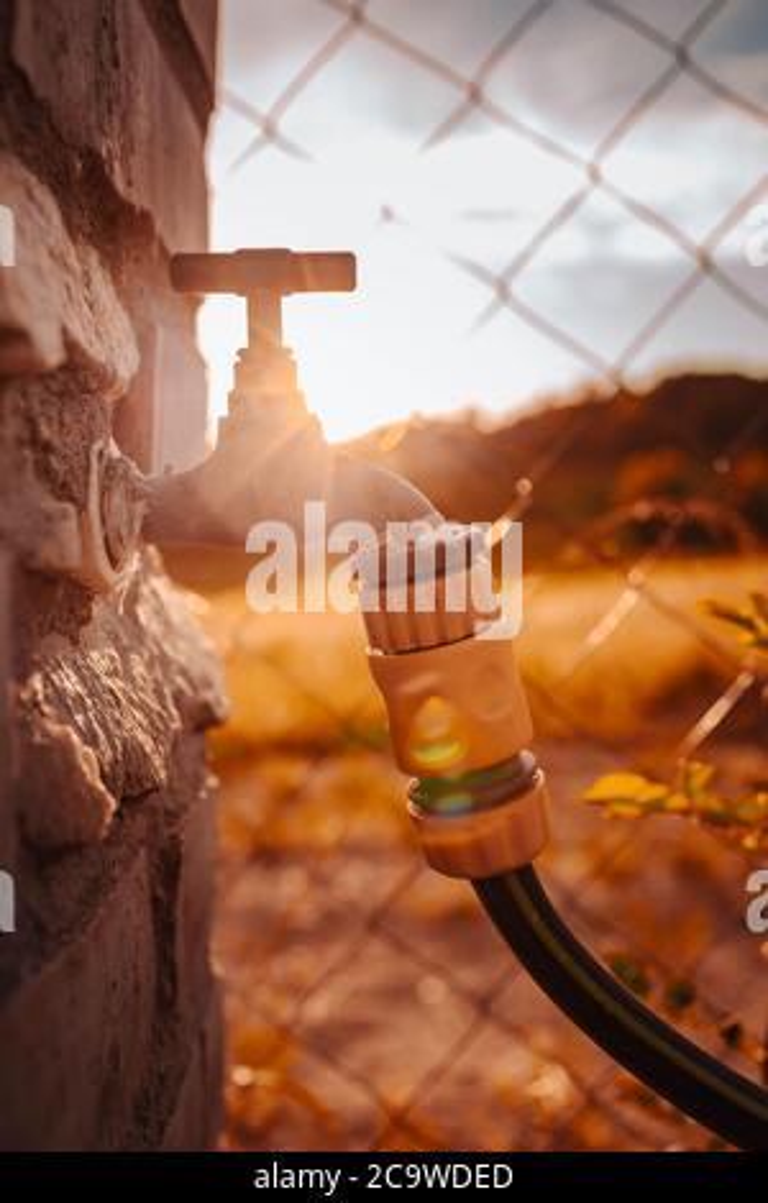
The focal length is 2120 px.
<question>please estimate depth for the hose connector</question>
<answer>The camera is 47.9 cm from the hose connector.</answer>
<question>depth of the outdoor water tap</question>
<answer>Maybe 51.5 cm.</answer>
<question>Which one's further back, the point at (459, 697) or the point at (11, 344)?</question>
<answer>It would be the point at (459, 697).</answer>
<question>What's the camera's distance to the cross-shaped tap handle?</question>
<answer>It's roughly 51.5 cm from the lens.</answer>
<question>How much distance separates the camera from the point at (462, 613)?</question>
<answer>It's about 47.7 cm away.</answer>
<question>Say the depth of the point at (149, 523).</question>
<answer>The point at (149, 523) sits about 51.2 cm away.</answer>
